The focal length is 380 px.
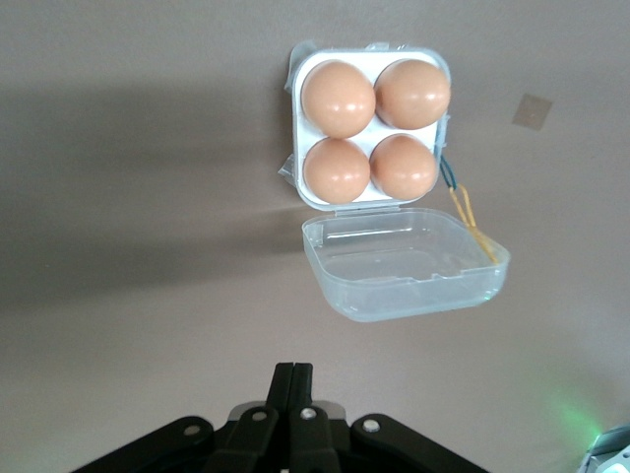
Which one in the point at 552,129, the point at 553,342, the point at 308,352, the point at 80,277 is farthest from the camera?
the point at 553,342

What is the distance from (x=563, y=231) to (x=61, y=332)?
0.460m

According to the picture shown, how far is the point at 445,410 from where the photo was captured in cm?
46.8

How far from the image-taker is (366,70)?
0.231 metres

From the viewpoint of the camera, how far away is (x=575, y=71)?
0.295m

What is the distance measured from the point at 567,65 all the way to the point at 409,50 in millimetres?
146

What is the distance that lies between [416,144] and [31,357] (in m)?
0.345

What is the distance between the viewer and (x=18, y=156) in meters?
0.241

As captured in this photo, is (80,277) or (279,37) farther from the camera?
(80,277)

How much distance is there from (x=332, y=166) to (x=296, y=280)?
0.128m

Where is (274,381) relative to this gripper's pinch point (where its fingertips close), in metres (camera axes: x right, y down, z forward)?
(-0.006, -0.009, -0.021)

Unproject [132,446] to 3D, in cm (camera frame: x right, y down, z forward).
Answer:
(-5.0, 5.6, 10.2)

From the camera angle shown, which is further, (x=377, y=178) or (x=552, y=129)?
(x=552, y=129)

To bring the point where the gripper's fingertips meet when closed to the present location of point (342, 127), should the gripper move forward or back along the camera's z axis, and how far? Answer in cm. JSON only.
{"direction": "forward", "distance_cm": 6.1}

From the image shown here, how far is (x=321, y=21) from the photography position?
243 millimetres

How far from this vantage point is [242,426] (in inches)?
4.42

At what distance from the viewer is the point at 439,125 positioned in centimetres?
25.3

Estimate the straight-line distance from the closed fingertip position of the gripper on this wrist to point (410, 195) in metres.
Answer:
0.146

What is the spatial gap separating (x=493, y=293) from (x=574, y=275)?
26.0cm

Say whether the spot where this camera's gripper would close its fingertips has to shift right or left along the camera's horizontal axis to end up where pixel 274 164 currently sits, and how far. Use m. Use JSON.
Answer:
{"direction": "left", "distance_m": 0.022}

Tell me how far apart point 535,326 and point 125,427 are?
44.7 centimetres

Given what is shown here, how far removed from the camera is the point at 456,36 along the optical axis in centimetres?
26.5

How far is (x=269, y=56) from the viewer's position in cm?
24.6

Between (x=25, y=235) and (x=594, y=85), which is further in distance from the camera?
(x=594, y=85)

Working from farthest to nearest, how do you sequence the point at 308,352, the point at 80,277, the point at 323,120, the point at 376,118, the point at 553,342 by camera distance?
1. the point at 553,342
2. the point at 308,352
3. the point at 80,277
4. the point at 376,118
5. the point at 323,120

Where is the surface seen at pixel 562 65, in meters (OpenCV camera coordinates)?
(0.188, -0.135, 0.291)

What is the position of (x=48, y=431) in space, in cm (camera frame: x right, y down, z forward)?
(-24.9, 17.6, 35.0)
